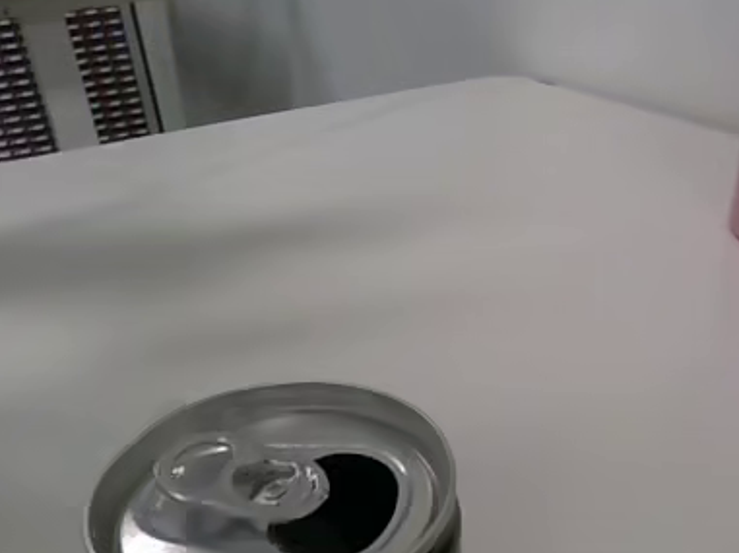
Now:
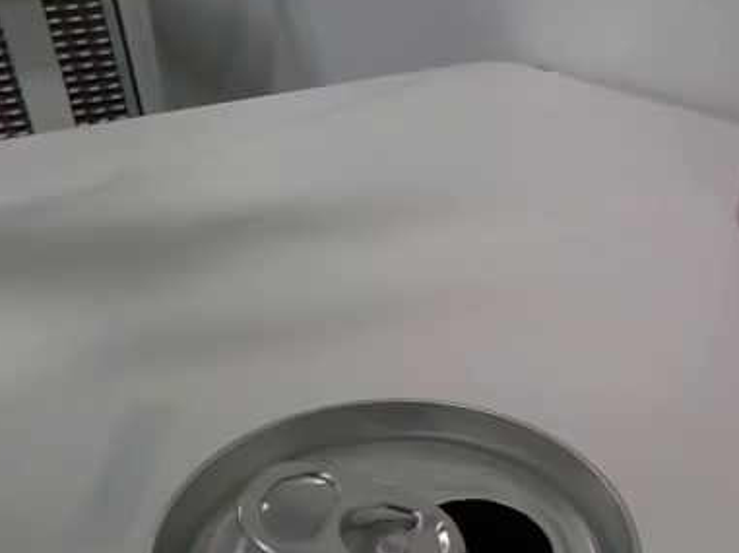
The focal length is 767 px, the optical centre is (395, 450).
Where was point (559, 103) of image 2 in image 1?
[563, 116]
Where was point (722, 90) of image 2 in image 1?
[720, 102]
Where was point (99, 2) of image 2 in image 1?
[120, 21]
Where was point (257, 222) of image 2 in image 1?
[268, 232]
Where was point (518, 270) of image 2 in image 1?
[515, 276]
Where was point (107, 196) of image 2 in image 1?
[127, 209]
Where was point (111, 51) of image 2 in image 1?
[131, 68]
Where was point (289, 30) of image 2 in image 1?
[305, 46]
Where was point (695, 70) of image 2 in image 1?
[694, 83]
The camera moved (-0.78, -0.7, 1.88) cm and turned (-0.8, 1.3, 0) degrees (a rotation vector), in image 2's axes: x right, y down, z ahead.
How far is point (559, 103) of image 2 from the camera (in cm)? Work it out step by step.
In image 1: (563, 116)
Lens distortion: small
Without the rotation = (563, 116) rotated by (0.8, -1.3, 0) degrees = (546, 105)
Shift in x = 546 - 559 = -13 px
Pixels from centre = 546 - 395 = 151 px
Depth = (focal length · move right - pixels from centre · move ahead) / shift = (767 · (-0.78) - 151 · 1.88) / (-13) = (-598.26 - 283.88) / (-13) = -882.14 / (-13) = 67.9 cm
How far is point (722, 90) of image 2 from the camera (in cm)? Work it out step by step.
In image 1: (720, 102)
Lens distortion: small
Without the rotation = (720, 102) rotated by (0.8, -1.3, 0) degrees = (702, 92)
Shift in x = 702 - 722 = -20 px
Pixels from centre = 702 - 395 = 307 px
Depth = (focal length · move right - pixels from centre · move ahead) / shift = (767 · (-0.78) - 307 · 1.88) / (-20) = (-598.26 - 577.16) / (-20) = -1175.42 / (-20) = 58.8 cm
